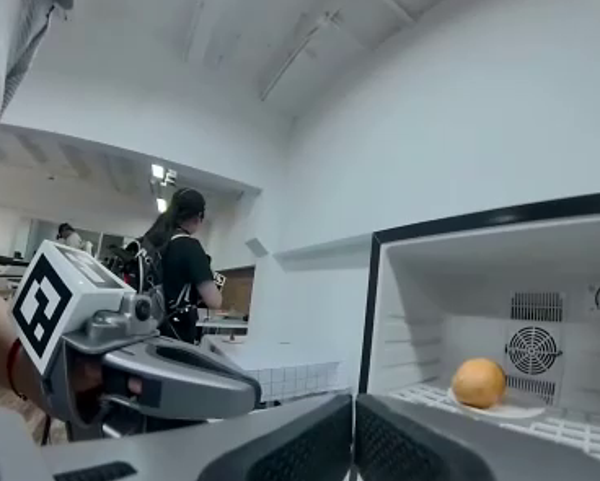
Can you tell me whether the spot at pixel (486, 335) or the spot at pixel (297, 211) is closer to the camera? spot at pixel (486, 335)
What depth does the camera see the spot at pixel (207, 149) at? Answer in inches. 95.2
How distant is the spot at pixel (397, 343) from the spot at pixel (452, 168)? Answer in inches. 36.6
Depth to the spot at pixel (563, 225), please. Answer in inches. 6.2
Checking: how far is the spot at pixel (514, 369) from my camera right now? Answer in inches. 11.1
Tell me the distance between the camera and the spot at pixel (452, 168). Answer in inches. 37.5
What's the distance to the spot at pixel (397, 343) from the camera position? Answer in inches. 13.9
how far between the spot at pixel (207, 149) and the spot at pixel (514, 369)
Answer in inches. 107.4
